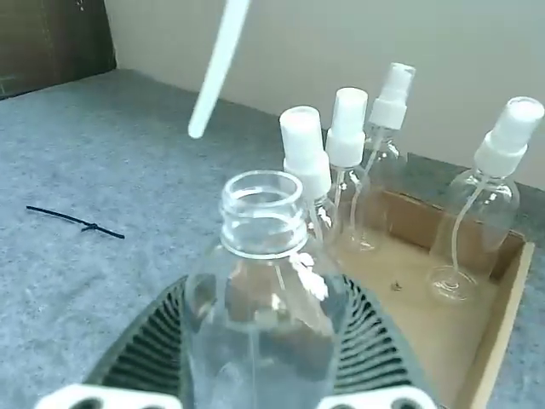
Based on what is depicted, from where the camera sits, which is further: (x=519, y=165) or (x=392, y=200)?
(x=519, y=165)

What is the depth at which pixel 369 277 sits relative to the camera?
0.29m

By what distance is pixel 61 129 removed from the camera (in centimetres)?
49.6

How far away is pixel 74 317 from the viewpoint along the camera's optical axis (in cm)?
25.6

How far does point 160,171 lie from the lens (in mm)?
416

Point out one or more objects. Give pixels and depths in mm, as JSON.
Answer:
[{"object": "open bottle", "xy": [260, 324], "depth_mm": 94}]

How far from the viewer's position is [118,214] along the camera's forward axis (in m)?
0.35

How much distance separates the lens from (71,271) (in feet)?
0.95

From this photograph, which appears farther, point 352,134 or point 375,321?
point 352,134

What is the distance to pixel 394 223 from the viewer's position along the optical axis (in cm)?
32.7

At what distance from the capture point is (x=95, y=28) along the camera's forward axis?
2.143 feet

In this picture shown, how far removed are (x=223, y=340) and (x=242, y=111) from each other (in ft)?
1.63

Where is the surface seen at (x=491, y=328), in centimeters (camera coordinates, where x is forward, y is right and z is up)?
(23.2, 12.6, -7.4)

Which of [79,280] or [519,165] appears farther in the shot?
[519,165]

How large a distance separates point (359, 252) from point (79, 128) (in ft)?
1.31

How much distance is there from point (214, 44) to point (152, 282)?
40.4 cm

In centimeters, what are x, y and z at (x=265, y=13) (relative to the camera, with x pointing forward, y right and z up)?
(49.1, -2.1, 24.4)

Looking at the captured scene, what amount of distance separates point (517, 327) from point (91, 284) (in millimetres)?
299
